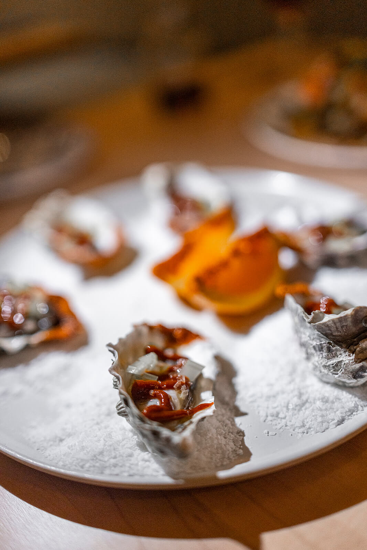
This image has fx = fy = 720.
depth of the caramelized orange peel seen at (x=223, y=268) ... 18.1 in
the shucked oyster seen at (x=163, y=385) distance from lens ... 14.5 in
depth at the surface at (x=146, y=386) ... 14.5 in
farthest of the surface at (x=93, y=330) and the surface at (x=346, y=134) ... the surface at (x=346, y=134)
the surface at (x=279, y=329) observed depth ... 16.7 in
est. distance the shucked oyster seen at (x=163, y=385) to the caramelized orange peel seen at (x=223, y=268) ... 4.6 in
